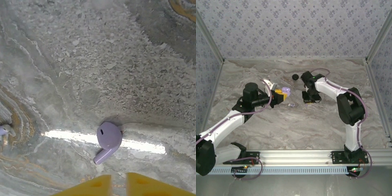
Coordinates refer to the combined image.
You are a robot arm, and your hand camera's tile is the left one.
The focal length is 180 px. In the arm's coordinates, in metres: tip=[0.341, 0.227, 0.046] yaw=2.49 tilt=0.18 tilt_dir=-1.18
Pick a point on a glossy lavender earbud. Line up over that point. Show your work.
Glossy lavender earbud: at (107, 141)
Spot straight below the gripper: (125, 149)
Gap right in the picture ≈ -0.010 m
Gap up in the picture ≈ 0.011 m
Picture right, in the arm's axes = (cos(yaw), sin(yaw)) = (cos(2.49), sin(2.49)) = (-0.795, 0.606)
Picture up, in the arm's axes = (-sin(yaw), cos(yaw)) = (-0.606, -0.795)
Move = gap right * picture right + gap up * picture up = -0.010 * (-0.795, 0.606) + 0.011 * (-0.606, -0.795) = (0.001, -0.015) m
Target = tip + move = (0.341, 0.227) + (0.001, -0.015) = (0.342, 0.212) m
Length of the move = sqrt(0.001^2 + (-0.015)^2) = 0.015 m
Lined up to begin with (within 0.02 m)? 0.015 < 0.02, so yes
